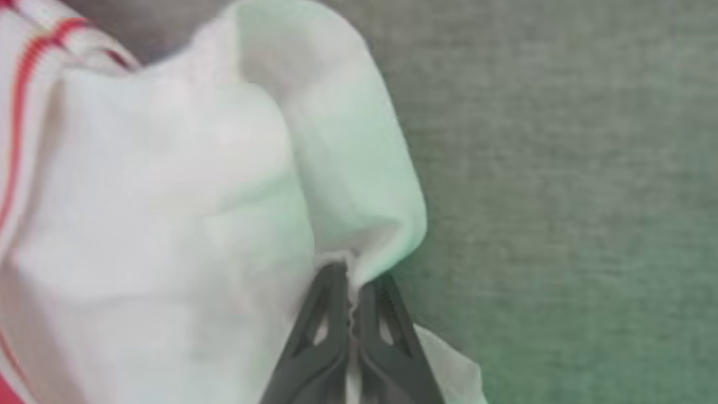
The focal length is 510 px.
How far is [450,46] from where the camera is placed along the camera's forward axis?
0.289 feet

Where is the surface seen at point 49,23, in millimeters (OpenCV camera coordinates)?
(-57, -33, 90)

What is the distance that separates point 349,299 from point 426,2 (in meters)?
0.053

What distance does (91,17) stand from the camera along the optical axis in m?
0.112

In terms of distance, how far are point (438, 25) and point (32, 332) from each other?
10.7cm

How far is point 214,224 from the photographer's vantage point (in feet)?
0.284

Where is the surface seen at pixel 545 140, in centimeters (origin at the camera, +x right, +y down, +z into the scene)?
(3.1, -1.0, 8.5)

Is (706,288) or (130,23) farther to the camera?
(130,23)

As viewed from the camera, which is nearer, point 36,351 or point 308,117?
point 308,117

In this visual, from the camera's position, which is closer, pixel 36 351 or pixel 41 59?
pixel 41 59

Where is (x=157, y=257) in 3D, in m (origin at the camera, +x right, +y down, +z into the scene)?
(-0.037, 0.010, 0.092)

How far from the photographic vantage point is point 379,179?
3.38 inches

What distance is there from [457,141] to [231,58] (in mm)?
41

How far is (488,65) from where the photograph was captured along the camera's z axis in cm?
8.7

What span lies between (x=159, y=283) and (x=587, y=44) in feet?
0.278

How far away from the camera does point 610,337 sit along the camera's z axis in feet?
0.284

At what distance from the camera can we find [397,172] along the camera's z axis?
0.285ft

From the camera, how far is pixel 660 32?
7.9 centimetres

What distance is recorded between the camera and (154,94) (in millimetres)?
83

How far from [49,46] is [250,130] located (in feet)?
0.141

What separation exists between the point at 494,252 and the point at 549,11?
4.1 centimetres
